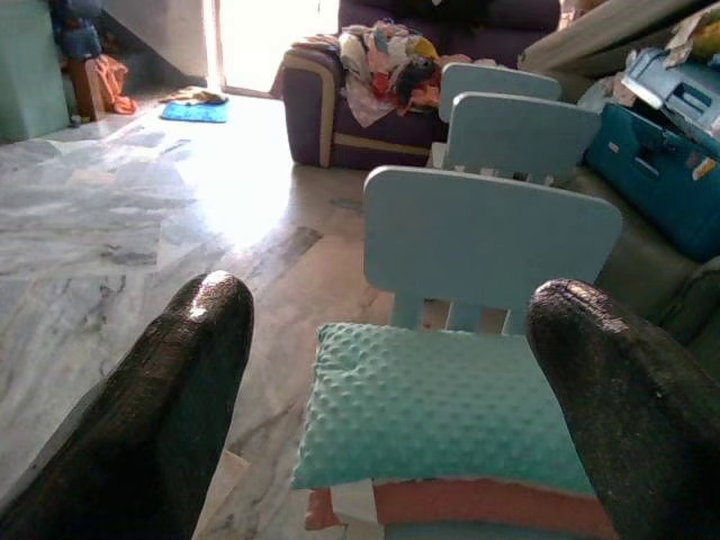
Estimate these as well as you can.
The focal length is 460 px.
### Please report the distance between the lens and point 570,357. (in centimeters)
Estimated at 8.7cm.

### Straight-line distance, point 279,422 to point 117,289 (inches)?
The distance is about 26.9in.

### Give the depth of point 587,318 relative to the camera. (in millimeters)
About 83mm.

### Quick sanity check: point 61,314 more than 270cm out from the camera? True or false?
false

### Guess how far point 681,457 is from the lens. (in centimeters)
Approximately 6.0cm.

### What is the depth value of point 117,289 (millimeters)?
About 1351mm from the camera.

